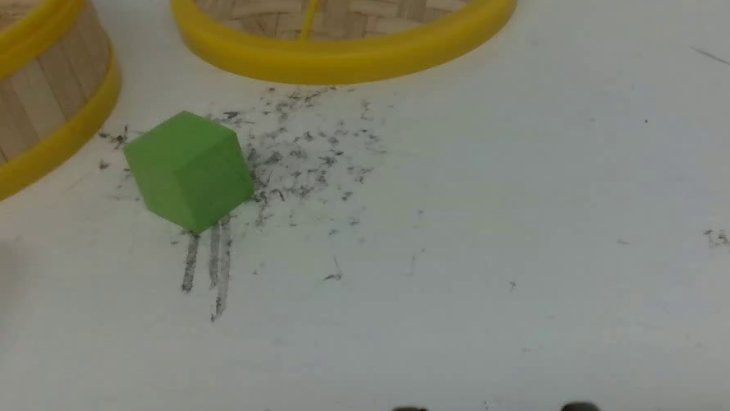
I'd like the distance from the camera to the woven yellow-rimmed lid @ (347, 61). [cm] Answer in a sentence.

In this image, the depth of the woven yellow-rimmed lid @ (347, 61) is roughly 40.3 centimeters.

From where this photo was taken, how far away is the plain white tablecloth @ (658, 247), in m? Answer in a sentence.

The range from the camera to the plain white tablecloth @ (658, 247) is 0.314 meters.

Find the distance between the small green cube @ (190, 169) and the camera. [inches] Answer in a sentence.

The camera sees the small green cube @ (190, 169) at a depth of 12.3 inches.

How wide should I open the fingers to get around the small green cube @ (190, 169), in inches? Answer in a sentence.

The span of the small green cube @ (190, 169) from edge to edge is 2.0 inches.

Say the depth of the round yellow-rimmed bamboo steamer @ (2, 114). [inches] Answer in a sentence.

The round yellow-rimmed bamboo steamer @ (2, 114) has a depth from the camera of 13.2 inches.

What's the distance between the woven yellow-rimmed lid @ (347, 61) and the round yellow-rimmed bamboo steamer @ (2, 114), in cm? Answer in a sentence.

The distance separating the woven yellow-rimmed lid @ (347, 61) and the round yellow-rimmed bamboo steamer @ (2, 114) is roughly 16.5 centimeters.

